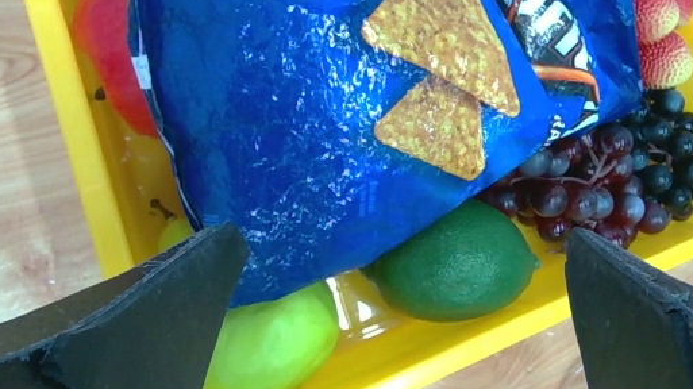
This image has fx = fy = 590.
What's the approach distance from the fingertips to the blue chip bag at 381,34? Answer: The blue chip bag at 381,34 is 8.9cm ahead.
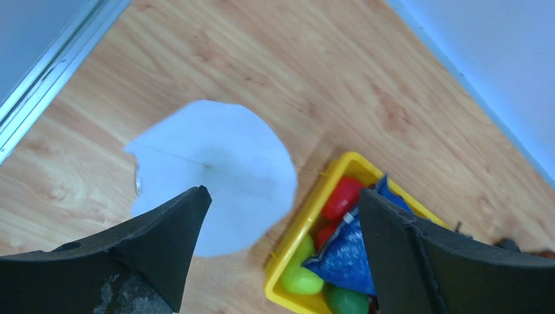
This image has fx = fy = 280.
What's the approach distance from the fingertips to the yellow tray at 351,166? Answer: The yellow tray at 351,166 is 19.0cm ahead.
